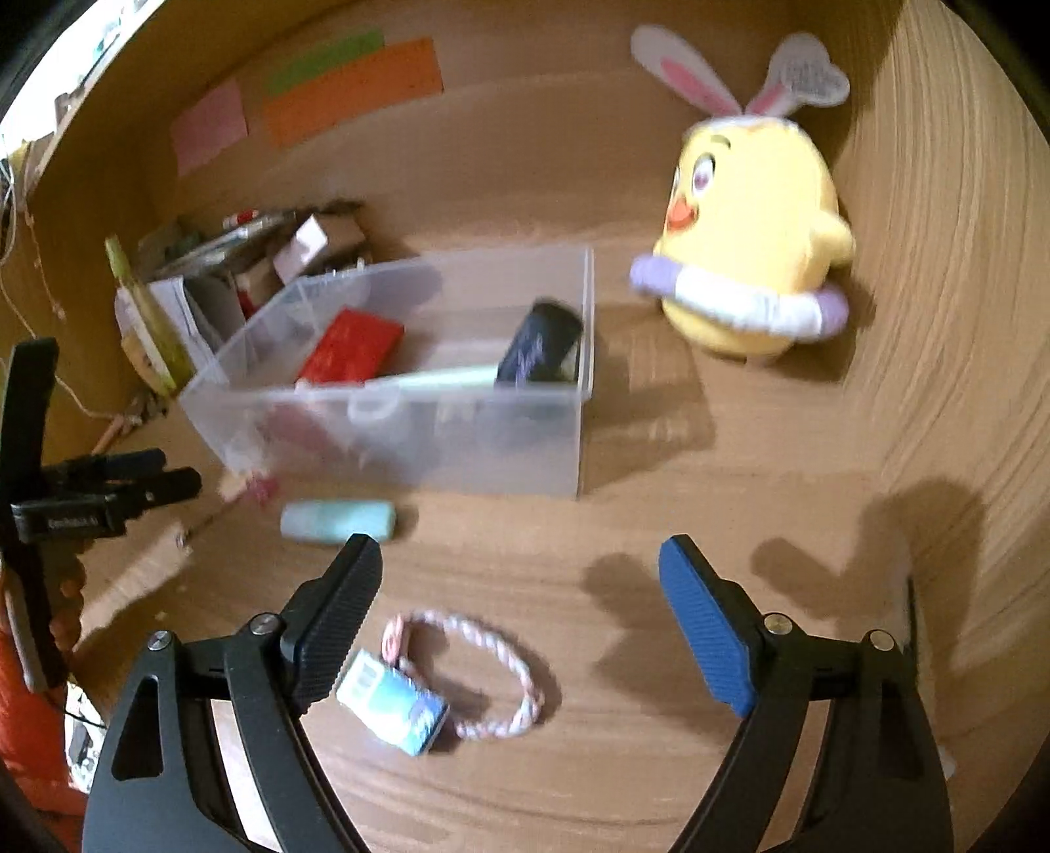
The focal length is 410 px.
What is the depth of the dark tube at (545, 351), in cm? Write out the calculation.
Physical size: about 2.4 cm
Edges: (515, 336), (563, 360)
Apparent size = sqrt((563 - 515)^2 + (360 - 336)^2) = 54 px
Depth = focal length * physical size / apparent size = 410 * 2.4 / 54 = 18.2 cm
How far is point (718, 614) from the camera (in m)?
0.073
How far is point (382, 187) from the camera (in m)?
0.340
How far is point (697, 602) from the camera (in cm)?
8.4
